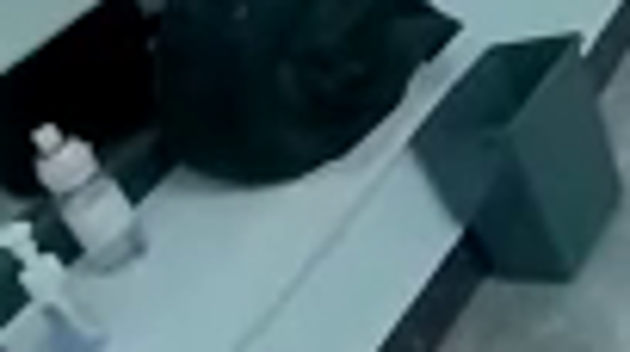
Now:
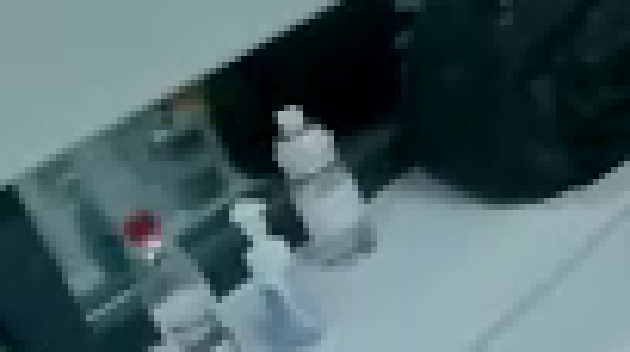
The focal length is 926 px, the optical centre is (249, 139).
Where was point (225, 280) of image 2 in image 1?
[4, 306]
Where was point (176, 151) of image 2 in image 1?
out of view
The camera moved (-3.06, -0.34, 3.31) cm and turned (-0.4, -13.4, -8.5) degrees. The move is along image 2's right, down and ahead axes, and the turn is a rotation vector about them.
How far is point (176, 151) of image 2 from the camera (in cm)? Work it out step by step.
In image 1: out of view, so can't triangulate
Depth: about 152.0 cm
